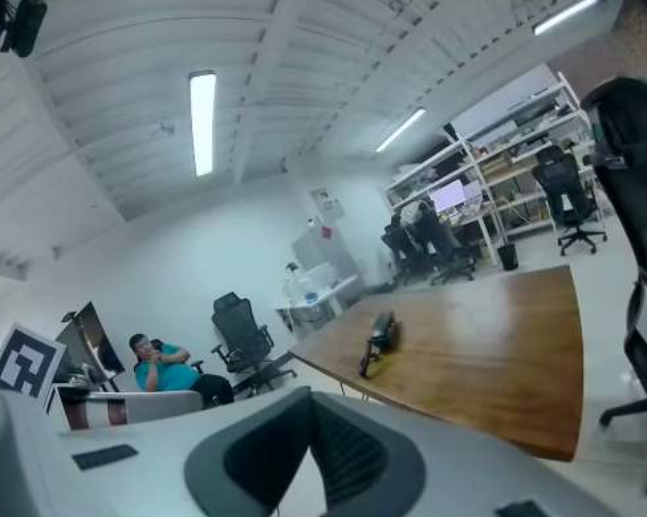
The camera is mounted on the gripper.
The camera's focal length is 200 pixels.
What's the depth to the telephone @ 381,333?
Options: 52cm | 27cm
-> 52cm
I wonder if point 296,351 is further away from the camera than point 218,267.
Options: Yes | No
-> No
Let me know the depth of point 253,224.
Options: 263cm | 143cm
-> 263cm
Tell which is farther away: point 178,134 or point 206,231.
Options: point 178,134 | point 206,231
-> point 206,231
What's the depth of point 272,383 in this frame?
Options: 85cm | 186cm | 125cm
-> 186cm
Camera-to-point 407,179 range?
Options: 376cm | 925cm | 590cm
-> 376cm
